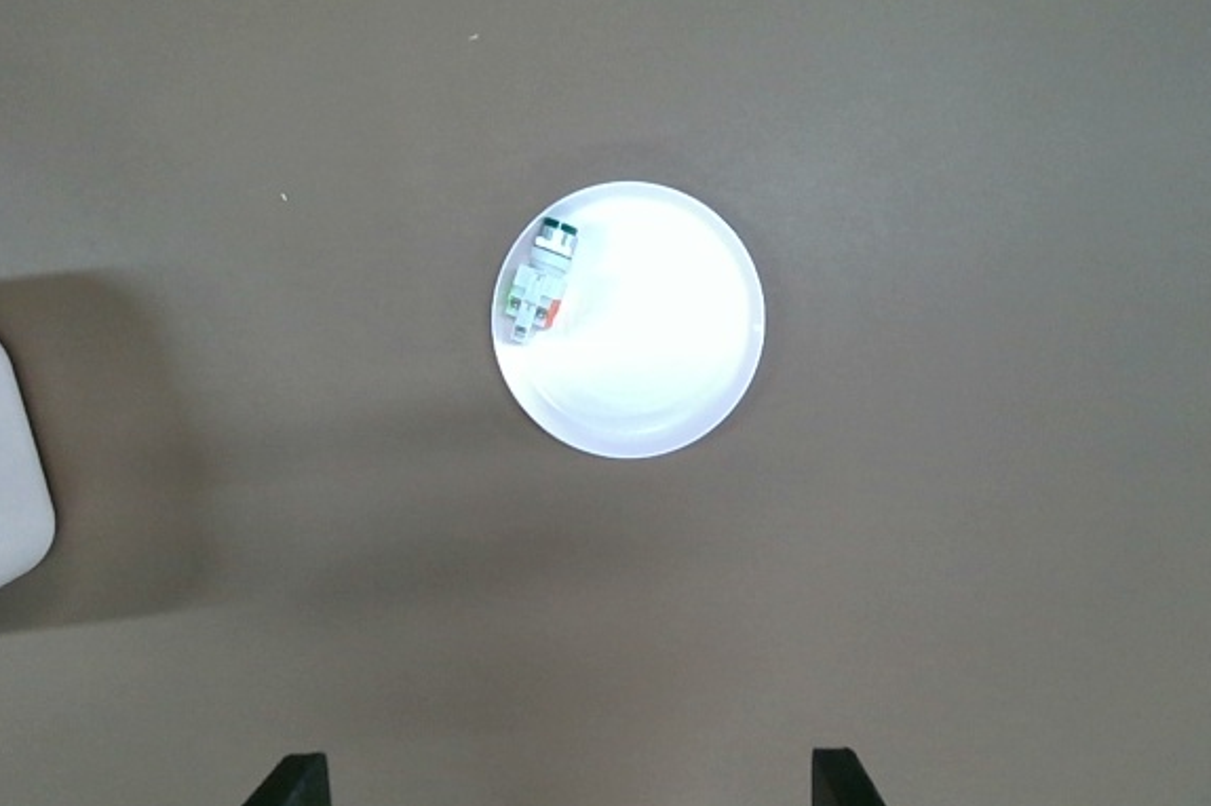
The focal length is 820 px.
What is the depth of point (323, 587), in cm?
61.5
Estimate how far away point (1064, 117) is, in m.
0.532
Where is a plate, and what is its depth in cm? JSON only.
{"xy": [646, 359], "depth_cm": 57.0}
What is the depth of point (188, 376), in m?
0.585
